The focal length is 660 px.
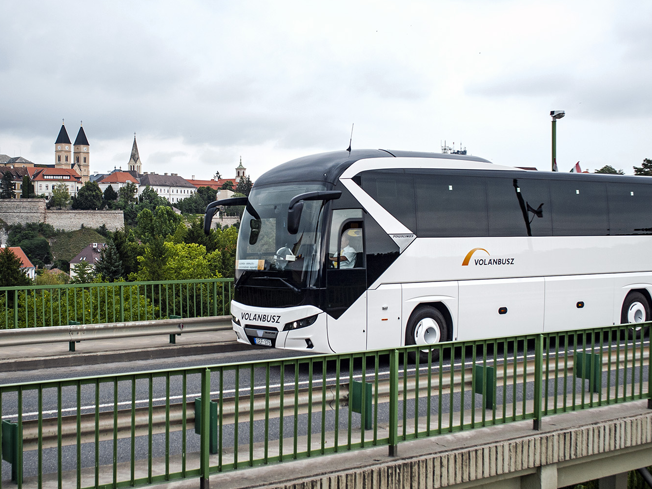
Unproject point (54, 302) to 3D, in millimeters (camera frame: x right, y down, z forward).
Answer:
(-5913, 1269, 14144)

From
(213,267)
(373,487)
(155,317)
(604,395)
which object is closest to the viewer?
(373,487)

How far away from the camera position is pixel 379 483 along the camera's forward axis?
512 centimetres

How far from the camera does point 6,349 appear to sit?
11101 millimetres

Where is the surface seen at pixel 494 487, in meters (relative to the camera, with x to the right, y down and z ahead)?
(1.52, 2.19, 6.00)

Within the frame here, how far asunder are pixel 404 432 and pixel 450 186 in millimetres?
6660

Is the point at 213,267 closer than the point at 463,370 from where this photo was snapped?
No

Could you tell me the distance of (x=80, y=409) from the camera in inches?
180

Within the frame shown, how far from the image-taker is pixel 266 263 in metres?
10.5

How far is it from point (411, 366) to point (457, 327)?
1.04 metres

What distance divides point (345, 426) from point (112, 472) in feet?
8.07

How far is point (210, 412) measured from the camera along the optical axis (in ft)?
16.0

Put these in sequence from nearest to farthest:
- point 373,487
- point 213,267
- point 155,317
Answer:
point 373,487 → point 155,317 → point 213,267

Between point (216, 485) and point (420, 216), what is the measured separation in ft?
23.2

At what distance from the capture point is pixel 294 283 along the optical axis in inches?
394

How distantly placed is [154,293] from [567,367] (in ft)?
31.2

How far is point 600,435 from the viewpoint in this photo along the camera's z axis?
6.39 meters

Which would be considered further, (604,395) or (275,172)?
(275,172)

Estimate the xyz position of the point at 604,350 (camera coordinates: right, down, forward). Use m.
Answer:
(3.33, 1.26, 7.96)

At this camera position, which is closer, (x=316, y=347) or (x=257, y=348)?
(x=316, y=347)

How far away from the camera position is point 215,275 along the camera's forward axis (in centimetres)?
5611

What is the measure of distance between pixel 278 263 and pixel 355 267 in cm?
119

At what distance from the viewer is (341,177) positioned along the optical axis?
33.7 feet
